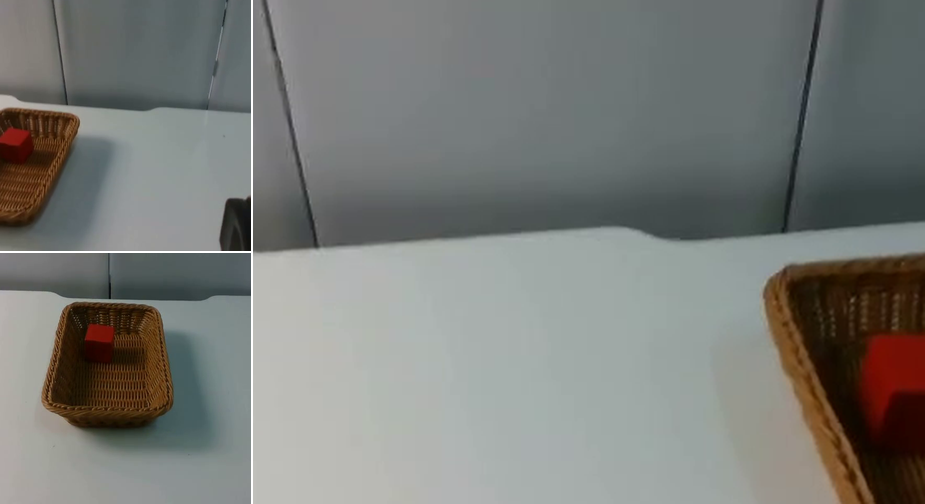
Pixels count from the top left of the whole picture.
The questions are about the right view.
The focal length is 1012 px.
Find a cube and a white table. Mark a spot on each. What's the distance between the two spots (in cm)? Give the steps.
Cube: pixel (916, 391), depth ~ 58.4 cm
White table: pixel (401, 478), depth ~ 61.0 cm
Offset across the image ~ 30.5 cm
Depth offset = 61.0 - 58.4 = 2.6 cm
Distance = sqrt(offset across the image**2 + depth offset**2) = sqrt(30.5**2 + 2.6**2) = 30.6 cm
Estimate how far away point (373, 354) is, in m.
0.70
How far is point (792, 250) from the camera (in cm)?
80.2
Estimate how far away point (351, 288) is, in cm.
76.2
